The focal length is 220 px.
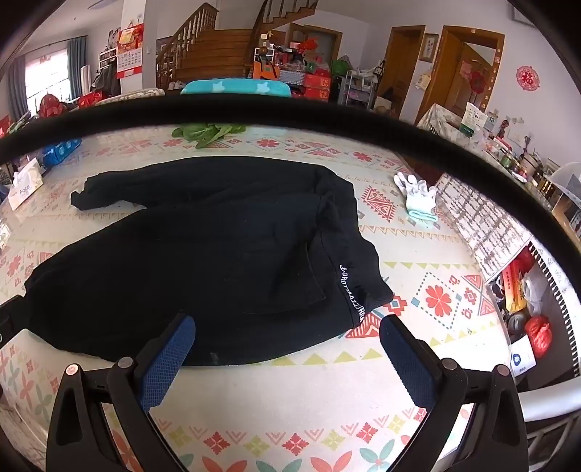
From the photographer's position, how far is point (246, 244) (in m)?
0.27

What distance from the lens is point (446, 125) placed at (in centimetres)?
113.1

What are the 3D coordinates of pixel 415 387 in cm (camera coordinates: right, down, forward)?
(5.0, 5.3, 6.3)

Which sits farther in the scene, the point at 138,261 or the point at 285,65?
the point at 285,65

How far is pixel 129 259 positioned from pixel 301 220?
22.9 cm

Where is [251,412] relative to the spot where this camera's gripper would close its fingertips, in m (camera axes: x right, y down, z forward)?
(-0.030, 0.098, 0.021)

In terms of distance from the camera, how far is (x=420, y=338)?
213mm

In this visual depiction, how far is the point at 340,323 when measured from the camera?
20.9cm

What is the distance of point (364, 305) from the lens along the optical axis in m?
0.22

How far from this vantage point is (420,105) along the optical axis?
6.342 ft

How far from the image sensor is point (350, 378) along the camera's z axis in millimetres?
181

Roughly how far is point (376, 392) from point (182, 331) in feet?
0.61

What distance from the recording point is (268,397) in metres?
0.16

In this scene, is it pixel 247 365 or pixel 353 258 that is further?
pixel 353 258

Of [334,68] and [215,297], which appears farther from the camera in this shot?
[334,68]

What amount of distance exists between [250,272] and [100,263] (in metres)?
0.20

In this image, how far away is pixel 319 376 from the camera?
0.591 feet

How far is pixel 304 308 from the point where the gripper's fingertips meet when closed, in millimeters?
87

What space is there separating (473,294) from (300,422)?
0.33 m

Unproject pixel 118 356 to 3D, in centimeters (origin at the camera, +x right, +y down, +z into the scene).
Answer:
(-16.2, 10.3, 15.3)

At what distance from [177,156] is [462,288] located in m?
0.59

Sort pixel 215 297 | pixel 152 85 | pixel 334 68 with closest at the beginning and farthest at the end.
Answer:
pixel 215 297 → pixel 152 85 → pixel 334 68

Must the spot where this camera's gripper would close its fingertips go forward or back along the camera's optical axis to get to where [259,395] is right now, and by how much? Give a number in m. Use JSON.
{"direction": "forward", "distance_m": 0.033}

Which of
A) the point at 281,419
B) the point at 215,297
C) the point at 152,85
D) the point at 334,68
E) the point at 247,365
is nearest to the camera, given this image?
the point at 281,419

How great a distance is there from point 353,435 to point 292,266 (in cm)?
19.0

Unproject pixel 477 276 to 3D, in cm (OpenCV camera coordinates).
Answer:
(35.0, 4.7, 29.7)

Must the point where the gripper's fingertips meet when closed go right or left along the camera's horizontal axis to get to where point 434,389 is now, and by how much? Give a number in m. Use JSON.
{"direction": "right", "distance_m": 0.049}
